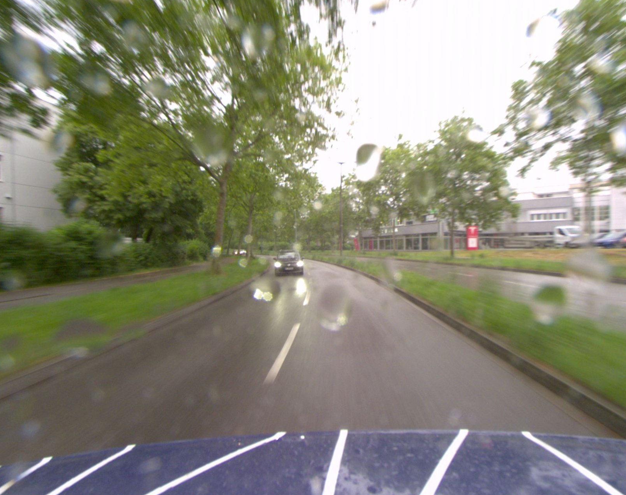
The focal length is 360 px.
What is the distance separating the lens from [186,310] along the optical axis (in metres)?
10.1

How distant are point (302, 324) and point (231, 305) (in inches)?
162

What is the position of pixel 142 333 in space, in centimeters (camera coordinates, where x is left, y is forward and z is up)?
(341, 756, -176)

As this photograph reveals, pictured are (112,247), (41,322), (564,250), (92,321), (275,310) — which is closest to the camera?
(92,321)

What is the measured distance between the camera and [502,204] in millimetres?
25765

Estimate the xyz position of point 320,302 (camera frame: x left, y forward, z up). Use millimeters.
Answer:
(-288, 11092, -1722)

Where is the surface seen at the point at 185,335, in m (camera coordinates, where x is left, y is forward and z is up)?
(2.66, 7.80, -1.87)

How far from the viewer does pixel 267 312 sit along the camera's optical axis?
996 cm

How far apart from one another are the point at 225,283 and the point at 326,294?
5.05 m

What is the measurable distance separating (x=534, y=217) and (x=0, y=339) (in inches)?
2487

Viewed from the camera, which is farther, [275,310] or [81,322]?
[275,310]

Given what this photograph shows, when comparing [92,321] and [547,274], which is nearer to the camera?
[92,321]

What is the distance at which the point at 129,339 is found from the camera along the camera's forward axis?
7069 mm

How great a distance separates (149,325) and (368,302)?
227 inches

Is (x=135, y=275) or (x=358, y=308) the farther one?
(x=135, y=275)

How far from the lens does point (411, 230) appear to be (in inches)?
2448

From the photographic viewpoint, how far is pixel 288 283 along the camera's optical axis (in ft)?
58.6

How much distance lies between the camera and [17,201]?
29.9 m

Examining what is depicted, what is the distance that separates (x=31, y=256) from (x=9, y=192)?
1776 centimetres

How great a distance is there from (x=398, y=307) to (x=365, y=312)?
1099 millimetres

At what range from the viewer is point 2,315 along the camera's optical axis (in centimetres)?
909

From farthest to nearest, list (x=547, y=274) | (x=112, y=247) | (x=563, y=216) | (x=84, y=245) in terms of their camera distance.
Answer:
1. (x=563, y=216)
2. (x=112, y=247)
3. (x=84, y=245)
4. (x=547, y=274)

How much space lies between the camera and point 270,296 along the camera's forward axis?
13253 millimetres
